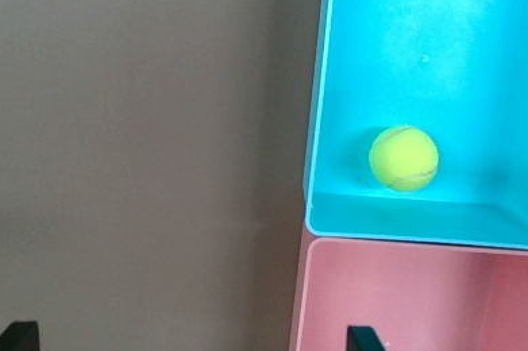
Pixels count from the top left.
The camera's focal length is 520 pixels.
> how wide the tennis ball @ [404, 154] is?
approximately 6cm
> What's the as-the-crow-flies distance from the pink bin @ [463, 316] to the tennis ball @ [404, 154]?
approximately 24cm
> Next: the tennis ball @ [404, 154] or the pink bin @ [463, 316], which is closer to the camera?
the tennis ball
